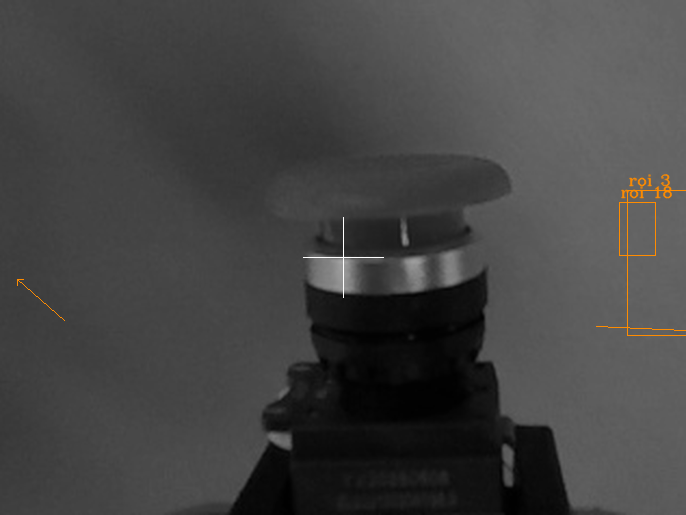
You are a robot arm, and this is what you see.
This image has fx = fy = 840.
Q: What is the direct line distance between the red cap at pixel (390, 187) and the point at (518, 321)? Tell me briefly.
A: Close to 22.9 centimetres.
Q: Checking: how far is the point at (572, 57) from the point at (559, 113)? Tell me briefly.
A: Just about 2.3 centimetres.
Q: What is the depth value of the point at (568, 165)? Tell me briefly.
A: Roughly 32.3 centimetres.
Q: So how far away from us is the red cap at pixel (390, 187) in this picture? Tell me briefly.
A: 12.6 centimetres from the camera.
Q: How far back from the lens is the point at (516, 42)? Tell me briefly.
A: Approximately 31.2 centimetres.
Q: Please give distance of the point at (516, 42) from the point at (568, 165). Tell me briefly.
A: About 5.3 centimetres.
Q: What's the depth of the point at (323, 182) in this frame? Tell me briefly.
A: About 12.8 centimetres.
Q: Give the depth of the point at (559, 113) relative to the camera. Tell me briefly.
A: I'd estimate 31.8 centimetres.
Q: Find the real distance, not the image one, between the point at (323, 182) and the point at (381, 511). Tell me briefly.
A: Just about 5.1 centimetres.
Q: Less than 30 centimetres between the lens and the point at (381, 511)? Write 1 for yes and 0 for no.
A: 1
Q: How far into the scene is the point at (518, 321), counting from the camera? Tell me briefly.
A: 34.2 centimetres.
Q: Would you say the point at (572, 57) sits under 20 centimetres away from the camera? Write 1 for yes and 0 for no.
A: 0
